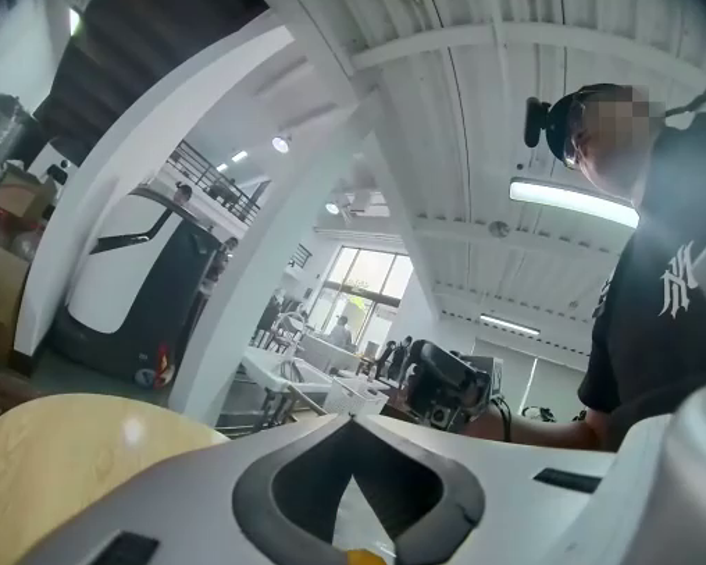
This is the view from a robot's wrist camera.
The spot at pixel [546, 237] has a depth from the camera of 1.741m.
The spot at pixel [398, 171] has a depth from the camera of 1.925m.
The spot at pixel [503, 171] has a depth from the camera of 1.489m.
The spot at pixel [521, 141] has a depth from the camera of 1.182m.
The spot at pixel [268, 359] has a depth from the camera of 1.222m.
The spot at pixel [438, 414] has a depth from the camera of 0.256m.
